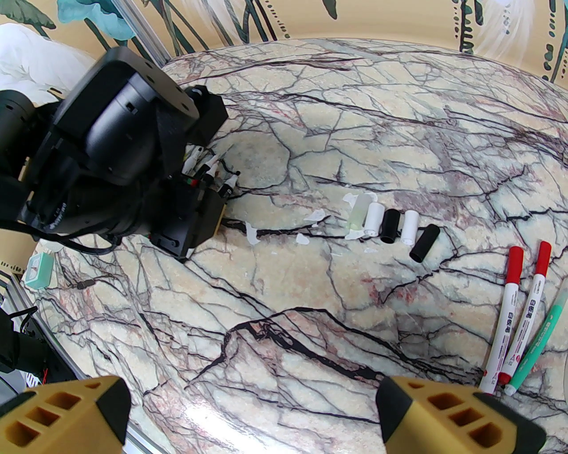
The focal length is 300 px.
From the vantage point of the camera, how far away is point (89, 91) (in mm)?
122

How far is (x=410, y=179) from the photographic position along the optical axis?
286mm

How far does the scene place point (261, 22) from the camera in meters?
0.538

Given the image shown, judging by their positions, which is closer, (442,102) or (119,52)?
(119,52)

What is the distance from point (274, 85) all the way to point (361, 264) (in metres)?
0.336

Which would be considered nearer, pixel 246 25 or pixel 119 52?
pixel 119 52

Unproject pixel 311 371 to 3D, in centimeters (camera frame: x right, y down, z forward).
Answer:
(4.8, 12.3, 23.5)

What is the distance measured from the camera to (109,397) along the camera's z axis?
0.074m

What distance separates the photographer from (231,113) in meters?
0.451

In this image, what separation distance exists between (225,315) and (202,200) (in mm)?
118

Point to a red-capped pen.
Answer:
[502, 320]

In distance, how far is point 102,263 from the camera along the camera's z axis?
39.7 cm

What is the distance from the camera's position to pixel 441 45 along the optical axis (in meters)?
0.387

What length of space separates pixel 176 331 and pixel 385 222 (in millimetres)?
242

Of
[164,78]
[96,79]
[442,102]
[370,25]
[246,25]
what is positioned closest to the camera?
[96,79]

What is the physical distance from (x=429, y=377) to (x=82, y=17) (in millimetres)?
936

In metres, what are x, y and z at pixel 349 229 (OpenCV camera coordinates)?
(0.092, 0.000, 0.288)

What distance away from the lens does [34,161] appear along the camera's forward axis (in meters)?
0.126
